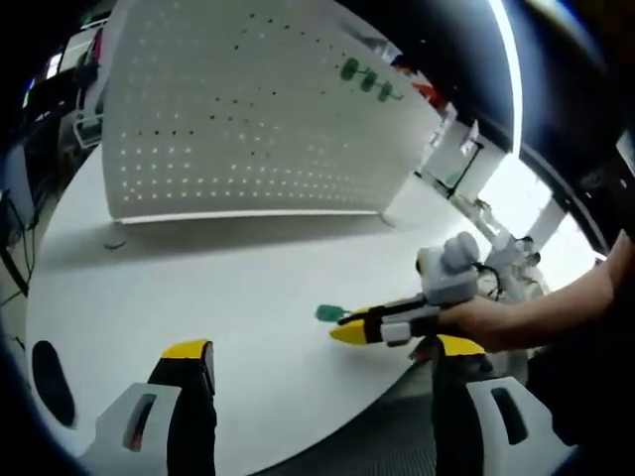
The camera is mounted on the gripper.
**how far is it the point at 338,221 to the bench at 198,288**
14 inches

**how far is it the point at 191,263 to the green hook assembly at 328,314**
8 inches

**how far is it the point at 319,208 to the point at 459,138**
210 inches

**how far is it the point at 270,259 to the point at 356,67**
14 inches

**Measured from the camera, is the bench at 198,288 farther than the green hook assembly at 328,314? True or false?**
false

